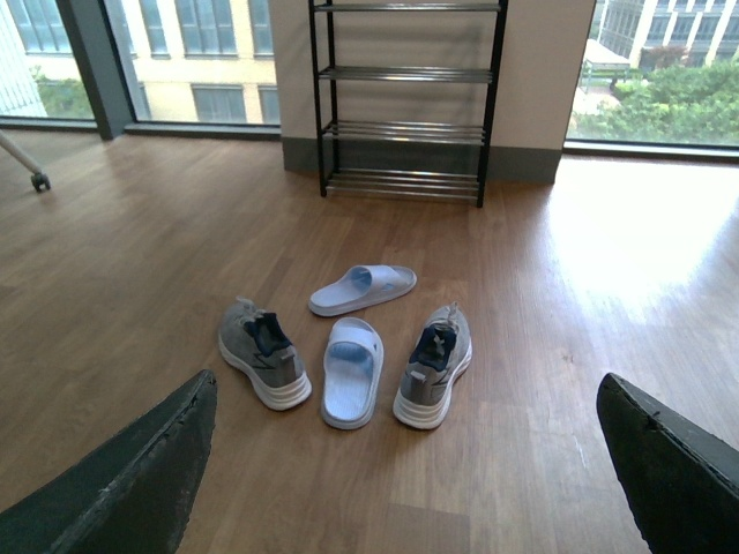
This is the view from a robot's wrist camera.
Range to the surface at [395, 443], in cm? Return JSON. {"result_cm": 69.3}
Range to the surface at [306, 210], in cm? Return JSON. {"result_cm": 138.4}
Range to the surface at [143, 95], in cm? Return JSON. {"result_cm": 197.7}
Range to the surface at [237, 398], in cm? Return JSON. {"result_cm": 75.9}
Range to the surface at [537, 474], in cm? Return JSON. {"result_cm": 64.7}
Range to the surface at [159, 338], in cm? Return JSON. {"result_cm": 88.6}
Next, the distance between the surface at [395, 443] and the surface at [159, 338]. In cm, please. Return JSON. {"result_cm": 50.4}
